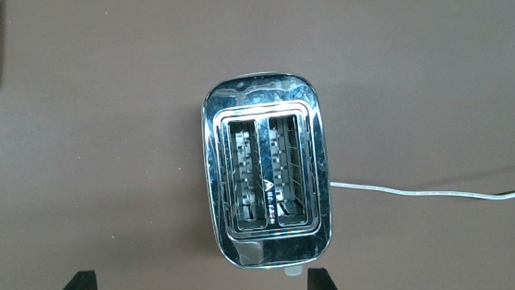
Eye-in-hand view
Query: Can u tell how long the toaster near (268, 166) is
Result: 24.5 cm
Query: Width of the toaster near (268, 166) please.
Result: 15.6 cm
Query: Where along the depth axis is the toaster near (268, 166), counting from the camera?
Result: 45.2 cm
